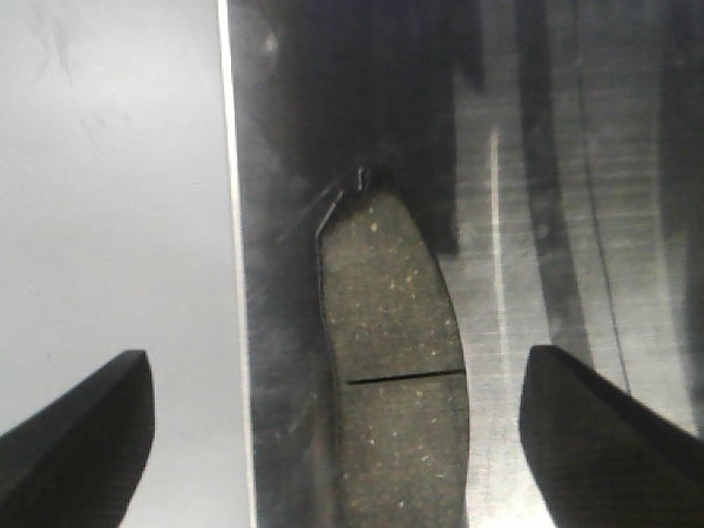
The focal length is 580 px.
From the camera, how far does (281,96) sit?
0.172m

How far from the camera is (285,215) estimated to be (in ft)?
0.568

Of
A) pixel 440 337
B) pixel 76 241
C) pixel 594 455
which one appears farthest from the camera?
pixel 76 241

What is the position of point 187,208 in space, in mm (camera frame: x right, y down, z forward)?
(-264, -89, 920)

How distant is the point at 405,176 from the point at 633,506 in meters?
0.110

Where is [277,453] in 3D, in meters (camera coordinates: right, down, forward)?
(-0.022, 0.057, 0.176)

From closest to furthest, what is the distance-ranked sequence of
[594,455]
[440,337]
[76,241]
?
[594,455] → [440,337] → [76,241]

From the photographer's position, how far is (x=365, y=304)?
0.535 ft

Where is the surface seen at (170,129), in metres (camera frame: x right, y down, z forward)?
(-0.292, -0.217, 0.923)

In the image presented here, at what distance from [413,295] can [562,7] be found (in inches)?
3.79

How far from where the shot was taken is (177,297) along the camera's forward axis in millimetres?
918

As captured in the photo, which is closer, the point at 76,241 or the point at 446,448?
the point at 446,448

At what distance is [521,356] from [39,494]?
134mm

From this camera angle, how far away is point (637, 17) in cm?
17.1

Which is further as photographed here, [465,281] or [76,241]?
[76,241]

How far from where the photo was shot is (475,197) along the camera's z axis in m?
0.174

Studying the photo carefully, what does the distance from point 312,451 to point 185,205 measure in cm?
79.8

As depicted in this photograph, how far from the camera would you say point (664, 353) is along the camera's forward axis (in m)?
0.177

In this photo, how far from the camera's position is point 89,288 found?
0.918 m

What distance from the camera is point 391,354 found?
162mm

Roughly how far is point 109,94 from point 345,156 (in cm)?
87.7

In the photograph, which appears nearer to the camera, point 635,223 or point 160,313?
point 635,223

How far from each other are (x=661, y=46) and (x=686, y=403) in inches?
4.19
